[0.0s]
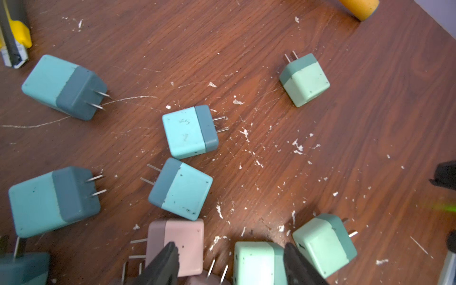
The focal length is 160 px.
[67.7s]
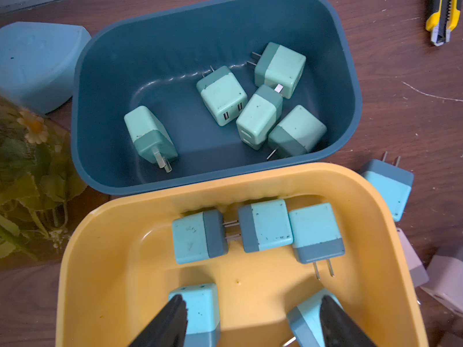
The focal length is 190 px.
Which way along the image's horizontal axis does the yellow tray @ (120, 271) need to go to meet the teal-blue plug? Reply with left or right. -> right
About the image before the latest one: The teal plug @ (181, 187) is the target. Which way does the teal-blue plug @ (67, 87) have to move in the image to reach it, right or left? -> right
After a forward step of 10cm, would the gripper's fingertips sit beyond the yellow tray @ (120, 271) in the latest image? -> yep
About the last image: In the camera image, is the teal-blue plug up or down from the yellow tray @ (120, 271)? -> up
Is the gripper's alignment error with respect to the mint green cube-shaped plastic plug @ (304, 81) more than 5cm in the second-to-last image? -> yep
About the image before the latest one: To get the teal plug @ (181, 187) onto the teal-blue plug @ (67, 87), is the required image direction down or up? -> up
